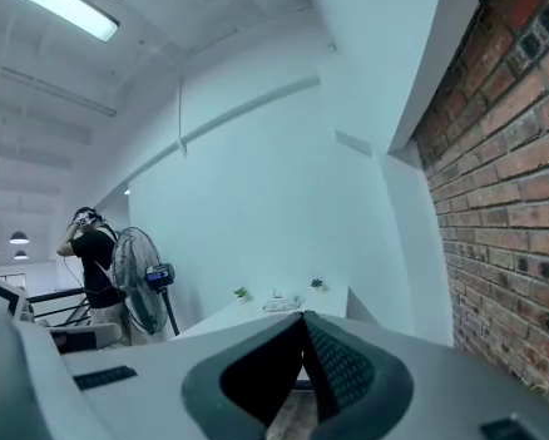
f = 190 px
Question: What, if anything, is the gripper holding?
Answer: Nothing that can be seen.

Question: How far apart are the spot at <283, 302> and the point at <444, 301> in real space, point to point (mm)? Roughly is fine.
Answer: Straight line: 794 mm.

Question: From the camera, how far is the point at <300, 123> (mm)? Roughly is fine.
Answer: It's roughly 1139 mm from the lens.

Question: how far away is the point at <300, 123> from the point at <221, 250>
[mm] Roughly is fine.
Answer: approx 1016 mm

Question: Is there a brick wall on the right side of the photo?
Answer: Yes, there is.

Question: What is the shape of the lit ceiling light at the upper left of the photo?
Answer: The ceiling light is a long, narrow rectangle.

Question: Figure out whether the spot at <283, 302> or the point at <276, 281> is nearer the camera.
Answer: The spot at <283, 302> is in front.

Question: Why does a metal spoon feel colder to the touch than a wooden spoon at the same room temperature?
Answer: Metal conducts heat away from the hand more quickly than wood does.

